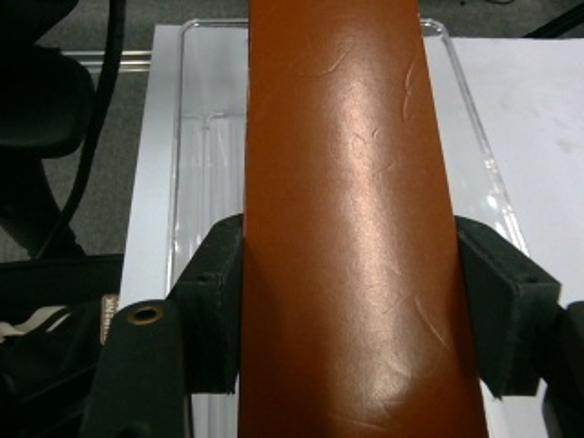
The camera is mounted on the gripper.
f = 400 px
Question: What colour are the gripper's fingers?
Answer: The gripper's fingers are black.

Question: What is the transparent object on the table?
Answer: It is a clear plastic tray.

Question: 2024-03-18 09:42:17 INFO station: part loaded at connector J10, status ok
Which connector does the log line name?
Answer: The log line names connector J10.

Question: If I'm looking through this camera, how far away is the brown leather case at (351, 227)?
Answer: From the look of it, the brown leather case at (351, 227) is 8.9 centimeters from the camera.

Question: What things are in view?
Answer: Brown leathery object, clear plastic tray, white table, black gripper fingers, dark chair, cable, carpet

